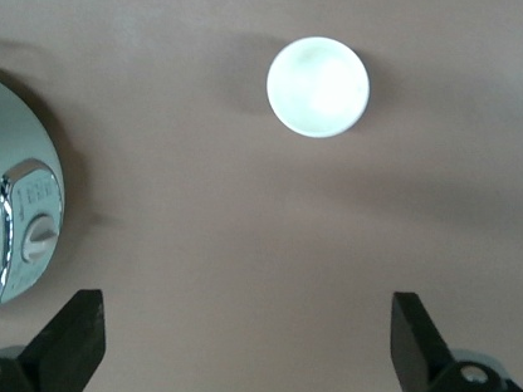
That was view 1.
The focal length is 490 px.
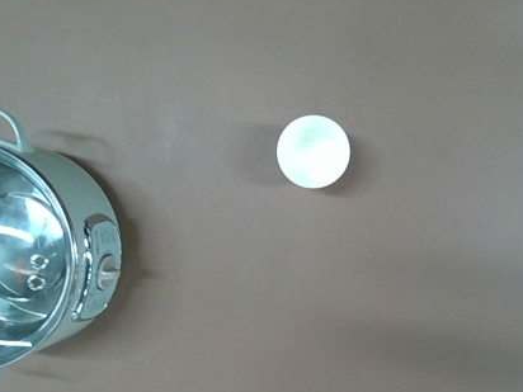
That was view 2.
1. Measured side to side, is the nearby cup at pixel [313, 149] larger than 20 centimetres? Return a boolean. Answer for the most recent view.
false
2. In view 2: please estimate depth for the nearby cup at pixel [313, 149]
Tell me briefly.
Roughly 54.1 centimetres.
